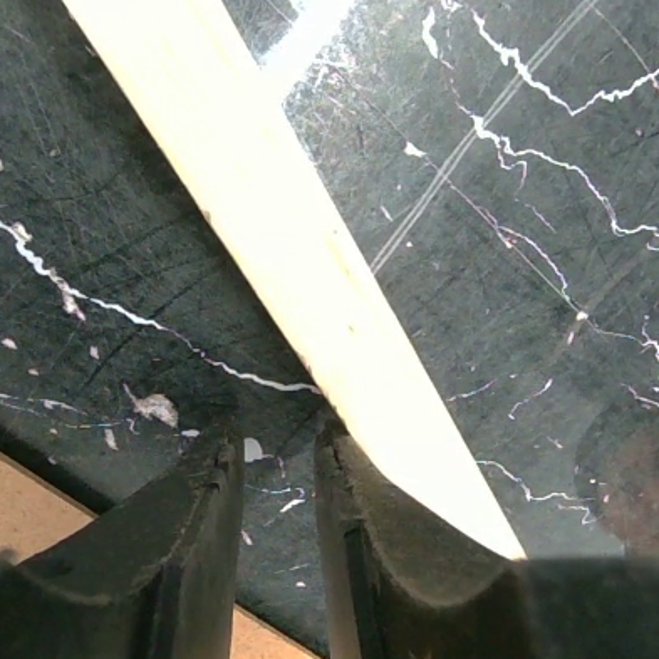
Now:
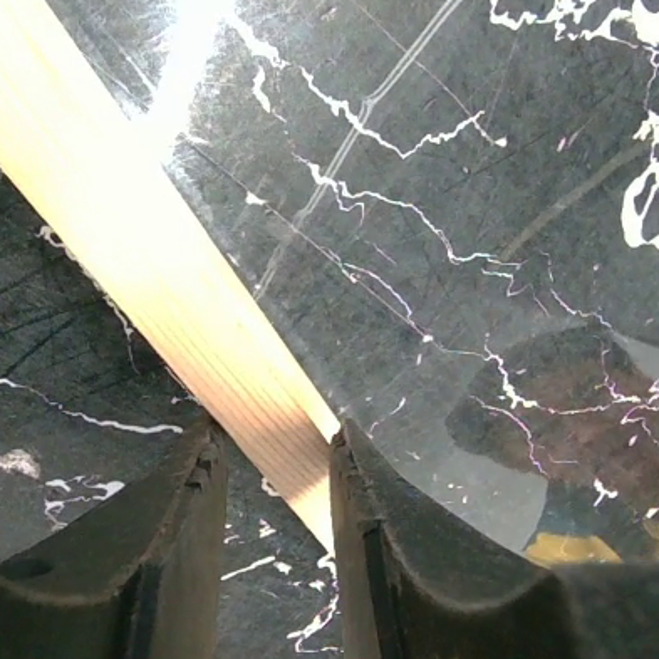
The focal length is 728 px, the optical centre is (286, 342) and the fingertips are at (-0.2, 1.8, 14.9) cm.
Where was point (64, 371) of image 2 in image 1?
[209, 317]
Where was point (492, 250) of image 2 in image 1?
out of view
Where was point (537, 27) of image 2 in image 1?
out of view
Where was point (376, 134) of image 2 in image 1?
[545, 88]
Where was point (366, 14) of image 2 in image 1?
out of view
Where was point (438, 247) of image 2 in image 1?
[601, 216]
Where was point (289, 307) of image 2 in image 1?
[440, 269]
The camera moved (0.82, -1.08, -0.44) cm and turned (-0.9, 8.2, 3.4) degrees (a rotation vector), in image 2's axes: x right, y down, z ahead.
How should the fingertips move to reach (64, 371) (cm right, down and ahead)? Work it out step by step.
In image 1: (209, 317)
Lens distortion: small
Corrected for the turn = (209, 317) rotated by (0.9, -8.2, -3.4) degrees = (100, 313)
Parallax in y = 313 - 371 = -58 px
Pixels from centre = 313 - 342 = -29 px
Depth = (focal length · move down - pixels from centre · move ahead) / parallax = (728 · (-1.08) - (-29) · (-0.44)) / (-58) = (-786.24 - 12.76) / (-58) = -799 / (-58) = 13.8 cm
Right of the camera = (x - centre x) · depth / focal length = (64 - 286) · 13.8 / 728 = -4.2 cm
Down from the camera = (y - centre y) · depth / focal length = (371 - 342) · 13.8 / 728 = 0.5 cm
From the fingertips = (right, down, depth) - fingertips = (-4.2, 0.5, 13.8) - (-0.2, 1.8, 14.9) = (-4.0, -1.3, -1.1) cm
Would closing now pinch that exact spot? maybe
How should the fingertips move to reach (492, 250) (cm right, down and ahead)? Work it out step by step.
In image 1: out of view, so can't triangulate
Depth by eye ≈ 17.1 cm
Right of the camera = (x - centre x) · depth / focal length = (492 - 286) · 17.1 / 728 = 4.8 cm
Down from the camera = (y - centre y) · depth / focal length = (250 - 342) · 17.1 / 728 = -2.2 cm
From the fingertips = (right, down, depth) - fingertips = (4.8, -2.2, 17.1) - (-0.2, 1.8, 14.9) = (5.0, -4.0, 2.2) cm
Would closing now pinch that exact spot? no
